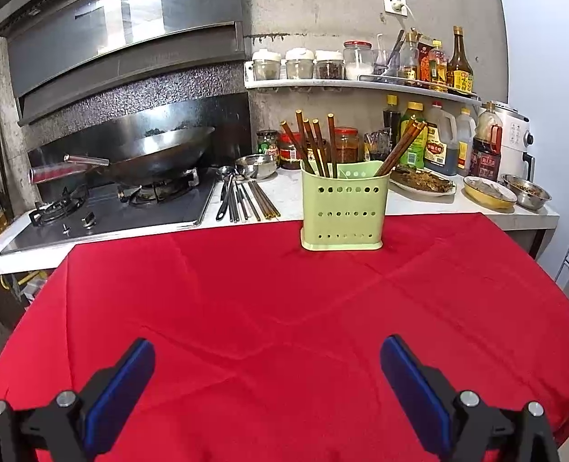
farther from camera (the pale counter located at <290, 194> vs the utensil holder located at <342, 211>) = the pale counter
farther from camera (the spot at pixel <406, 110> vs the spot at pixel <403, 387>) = the spot at pixel <406, 110>
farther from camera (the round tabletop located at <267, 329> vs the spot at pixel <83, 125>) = the spot at pixel <83, 125>
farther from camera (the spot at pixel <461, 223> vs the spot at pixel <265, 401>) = the spot at pixel <461, 223>
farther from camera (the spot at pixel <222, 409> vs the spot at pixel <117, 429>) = the spot at pixel <222, 409>
